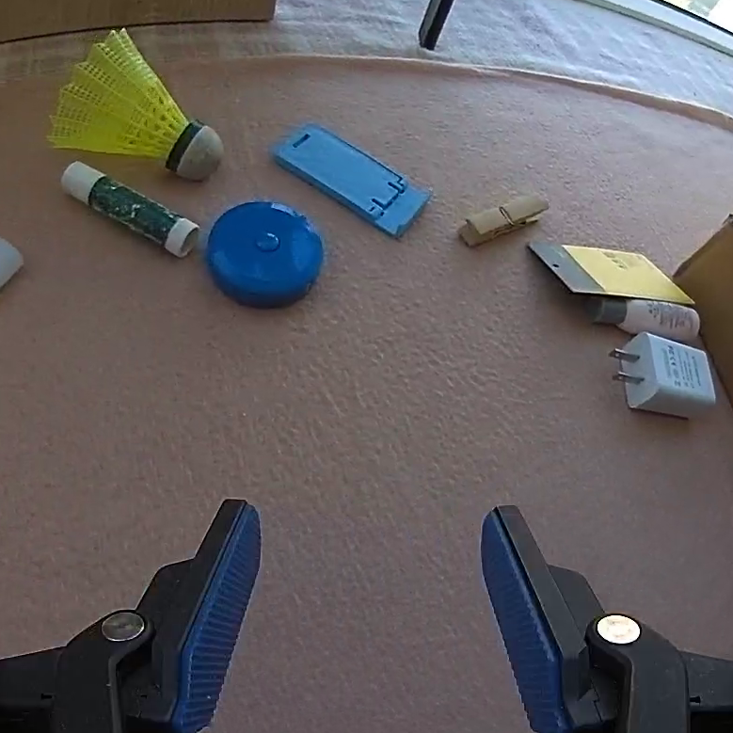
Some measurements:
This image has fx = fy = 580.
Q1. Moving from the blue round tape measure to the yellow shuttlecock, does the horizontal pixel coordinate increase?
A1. no

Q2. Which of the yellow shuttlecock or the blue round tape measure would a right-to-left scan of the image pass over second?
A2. the yellow shuttlecock

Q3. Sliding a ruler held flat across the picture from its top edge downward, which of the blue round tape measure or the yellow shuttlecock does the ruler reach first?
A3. the yellow shuttlecock

